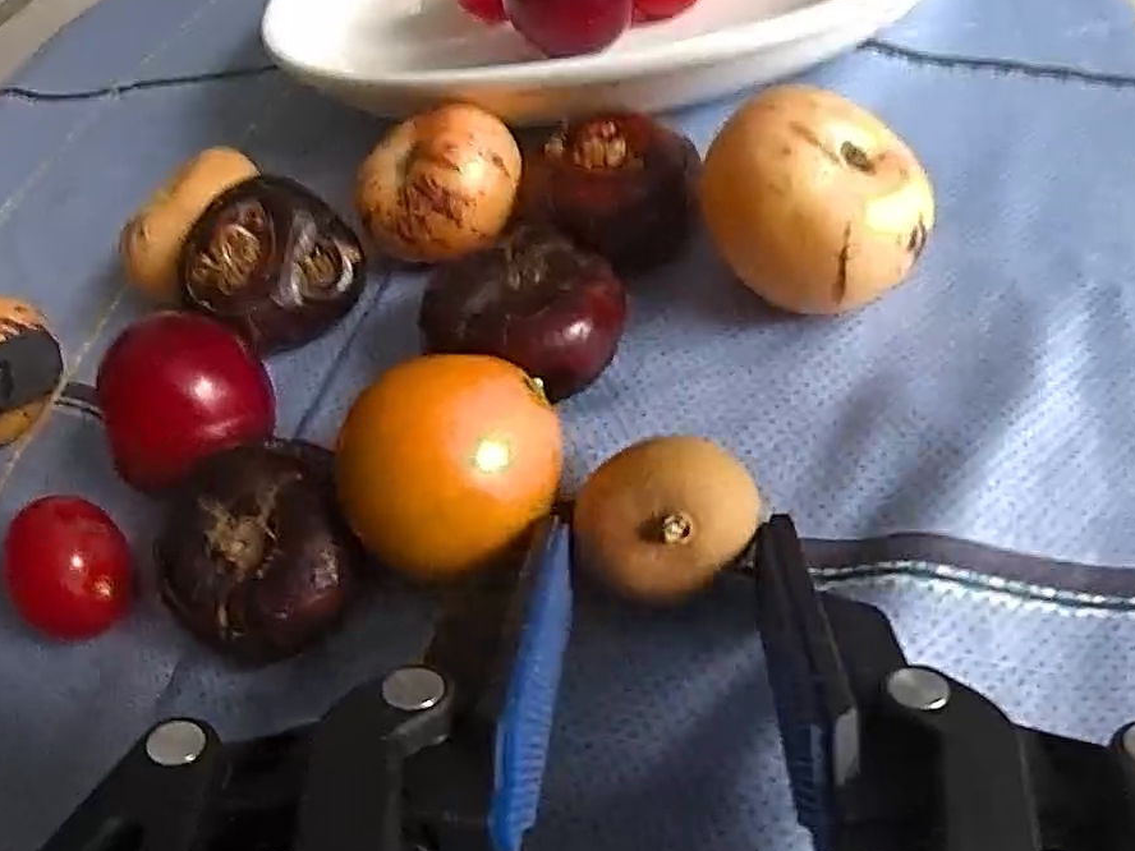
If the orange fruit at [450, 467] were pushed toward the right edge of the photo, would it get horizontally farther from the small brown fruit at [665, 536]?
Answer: No.
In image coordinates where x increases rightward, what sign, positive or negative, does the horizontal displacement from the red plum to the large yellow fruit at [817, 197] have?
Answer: Positive.
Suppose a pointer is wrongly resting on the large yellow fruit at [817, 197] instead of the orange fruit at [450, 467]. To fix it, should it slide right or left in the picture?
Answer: Left.
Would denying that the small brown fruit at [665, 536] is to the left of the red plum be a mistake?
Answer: No.
